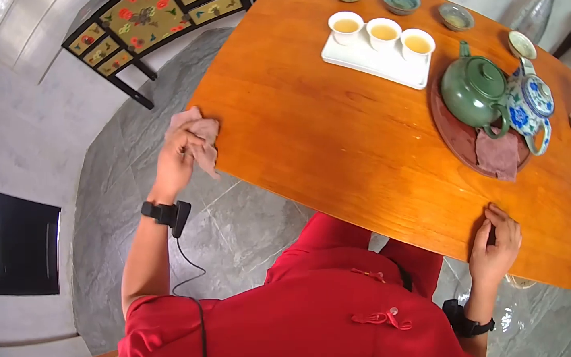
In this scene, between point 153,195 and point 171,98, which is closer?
point 153,195

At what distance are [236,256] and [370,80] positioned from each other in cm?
102.0

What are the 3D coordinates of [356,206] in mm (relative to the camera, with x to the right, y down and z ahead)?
(113, 45, 380)

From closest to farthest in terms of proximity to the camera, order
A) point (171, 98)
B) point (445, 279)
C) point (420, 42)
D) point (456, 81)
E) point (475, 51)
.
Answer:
point (456, 81) → point (420, 42) → point (475, 51) → point (445, 279) → point (171, 98)

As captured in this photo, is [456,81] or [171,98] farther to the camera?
[171,98]

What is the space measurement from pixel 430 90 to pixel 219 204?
108.4cm

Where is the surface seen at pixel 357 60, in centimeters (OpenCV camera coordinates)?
(13.4, -22.3, 41.6)

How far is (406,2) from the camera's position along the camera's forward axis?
0.41m

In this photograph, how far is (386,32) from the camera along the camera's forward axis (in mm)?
367

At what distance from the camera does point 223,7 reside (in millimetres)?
863

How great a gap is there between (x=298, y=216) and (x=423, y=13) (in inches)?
37.48

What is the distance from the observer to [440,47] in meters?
0.40

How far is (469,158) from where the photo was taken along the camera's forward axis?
1.078 ft

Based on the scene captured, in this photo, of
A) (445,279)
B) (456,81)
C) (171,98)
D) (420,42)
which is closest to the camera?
(456,81)

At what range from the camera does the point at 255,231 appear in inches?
45.57

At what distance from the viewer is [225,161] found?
1.441 ft

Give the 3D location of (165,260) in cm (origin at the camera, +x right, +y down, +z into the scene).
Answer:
(-21.5, 14.7, 39.0)

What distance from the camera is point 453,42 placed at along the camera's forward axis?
39.0cm

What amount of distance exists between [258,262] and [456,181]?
0.96 m

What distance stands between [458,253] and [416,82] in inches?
12.29

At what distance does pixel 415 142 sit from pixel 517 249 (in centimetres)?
27.4

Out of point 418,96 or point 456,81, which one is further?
point 418,96

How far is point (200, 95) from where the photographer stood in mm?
486
